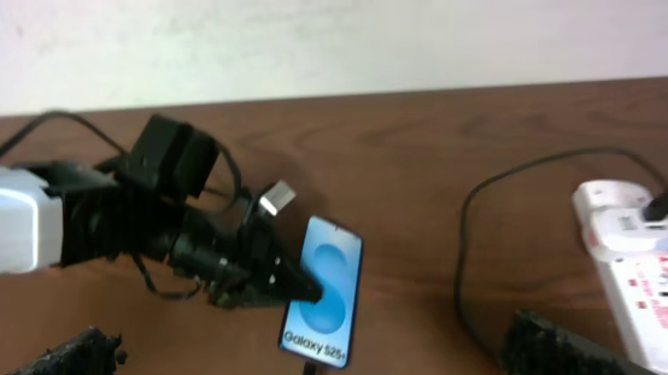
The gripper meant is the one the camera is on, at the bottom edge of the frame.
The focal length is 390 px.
### Checking alignment with the phone at (x=316, y=332): does the arm go left or right? Reply in plain English.
Right, judging by the image.

### How far away along the pointing direction is the phone at (x=316, y=332) from the gripper fingertips? (Unit: millimetres) Reply in plain English.
Still 236 millimetres.

### From the fingertips, how far forward (along the gripper axis) is the white adapter at (x=632, y=245)? (Unit: millimetres) Reply in plain English.
That'd be 247 millimetres.

### need to line the fingers up with the white adapter at (x=632, y=245), which way, left or right? Reply in plain English.
Right.

